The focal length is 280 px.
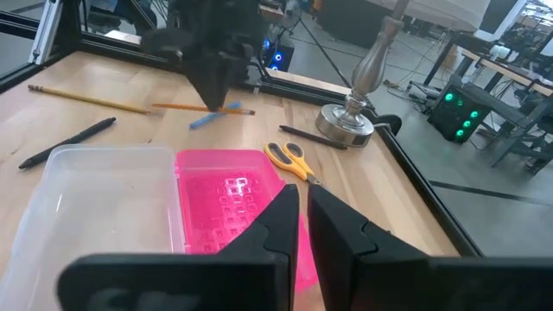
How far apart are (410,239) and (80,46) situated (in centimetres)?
74.7

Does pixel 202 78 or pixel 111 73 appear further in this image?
pixel 111 73

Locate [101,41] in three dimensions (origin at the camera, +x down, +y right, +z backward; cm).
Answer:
(-25.6, -39.6, -63.0)

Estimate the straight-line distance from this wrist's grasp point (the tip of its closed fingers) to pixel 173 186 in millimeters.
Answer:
271

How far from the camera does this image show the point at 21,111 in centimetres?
40.2

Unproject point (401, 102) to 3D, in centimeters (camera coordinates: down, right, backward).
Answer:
(-76.4, 183.3, -408.0)

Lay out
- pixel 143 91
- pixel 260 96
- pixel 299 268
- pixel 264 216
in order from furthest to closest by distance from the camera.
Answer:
pixel 260 96
pixel 143 91
pixel 299 268
pixel 264 216

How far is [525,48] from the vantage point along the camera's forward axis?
3.31 metres

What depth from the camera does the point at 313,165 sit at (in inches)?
19.78

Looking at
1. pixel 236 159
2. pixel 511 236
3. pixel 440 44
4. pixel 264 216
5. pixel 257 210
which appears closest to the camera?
pixel 264 216

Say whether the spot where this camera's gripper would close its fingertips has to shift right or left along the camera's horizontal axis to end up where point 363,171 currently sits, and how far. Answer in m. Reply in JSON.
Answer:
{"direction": "right", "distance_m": 0.156}

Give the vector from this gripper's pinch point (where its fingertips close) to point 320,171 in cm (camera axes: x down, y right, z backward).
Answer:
(1.1, 6.9, -38.5)

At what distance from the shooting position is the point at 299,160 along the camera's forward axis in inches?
19.09

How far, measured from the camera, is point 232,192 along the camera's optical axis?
0.39 m

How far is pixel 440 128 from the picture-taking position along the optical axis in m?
3.53

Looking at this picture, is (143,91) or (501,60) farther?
(501,60)

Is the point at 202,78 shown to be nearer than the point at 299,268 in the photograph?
No

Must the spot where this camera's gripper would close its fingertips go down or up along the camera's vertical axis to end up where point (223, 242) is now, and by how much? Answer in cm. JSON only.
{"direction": "down", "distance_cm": 8.1}

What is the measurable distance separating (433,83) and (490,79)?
1089 mm

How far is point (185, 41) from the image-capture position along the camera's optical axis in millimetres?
310

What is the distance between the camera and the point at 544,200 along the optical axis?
9.080 ft

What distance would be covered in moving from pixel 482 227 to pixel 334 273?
2.61m

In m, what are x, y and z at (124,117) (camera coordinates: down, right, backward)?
(-0.060, -0.249, -0.458)

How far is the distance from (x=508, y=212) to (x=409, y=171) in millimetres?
2571

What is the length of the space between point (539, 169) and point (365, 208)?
4100 millimetres

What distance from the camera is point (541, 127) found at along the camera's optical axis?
3.08 meters

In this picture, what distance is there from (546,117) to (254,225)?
13.813ft
